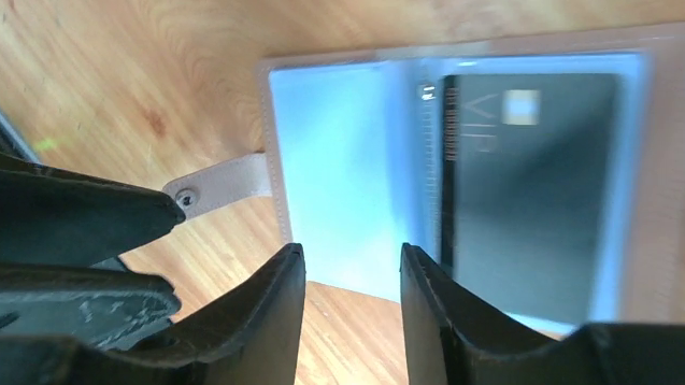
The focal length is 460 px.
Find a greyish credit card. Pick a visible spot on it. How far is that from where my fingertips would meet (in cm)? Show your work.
Where the fingertips would meet: pixel (332, 255), depth ≈ 14.9 cm
Greyish credit card: pixel (528, 126), depth ≈ 14.6 cm
Ahead = object depth - fingertip depth = 14.6 - 14.9 = -0.3 cm
Right of the fingertips ≈ 6.2 cm
Down from the fingertips ≈ -4.1 cm
Straight-line distance = √(ahead² + right² + down²) = √((-0.3)² + 6.2² + (-4.1)²) = 7.4 cm
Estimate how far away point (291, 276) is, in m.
0.122
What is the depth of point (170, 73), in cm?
23.1
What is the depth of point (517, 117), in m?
0.147
